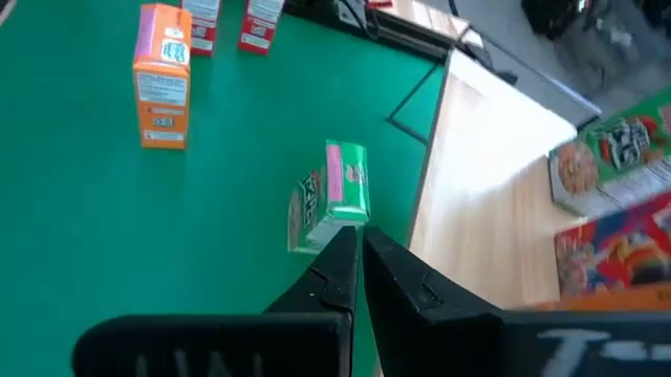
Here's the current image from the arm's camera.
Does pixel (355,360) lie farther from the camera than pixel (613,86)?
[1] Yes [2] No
2
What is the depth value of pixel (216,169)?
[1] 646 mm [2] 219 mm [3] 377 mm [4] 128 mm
3
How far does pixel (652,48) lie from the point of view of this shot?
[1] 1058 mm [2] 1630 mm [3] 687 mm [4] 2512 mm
4
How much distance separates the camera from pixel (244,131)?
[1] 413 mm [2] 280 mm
1
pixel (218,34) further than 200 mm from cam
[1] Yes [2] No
1
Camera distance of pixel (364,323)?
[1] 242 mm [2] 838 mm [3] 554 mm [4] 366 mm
4
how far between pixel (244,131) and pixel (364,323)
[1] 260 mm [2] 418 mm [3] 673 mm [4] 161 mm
1
